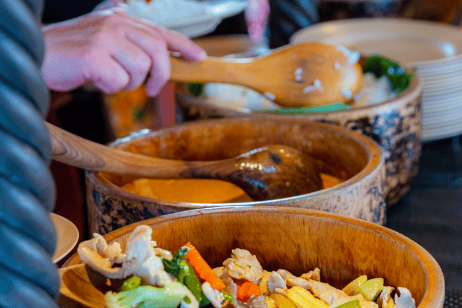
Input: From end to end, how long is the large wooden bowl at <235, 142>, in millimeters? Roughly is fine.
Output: Roughly 295 mm.
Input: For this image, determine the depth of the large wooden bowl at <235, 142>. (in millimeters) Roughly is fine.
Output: The large wooden bowl at <235, 142> sits about 771 mm away.
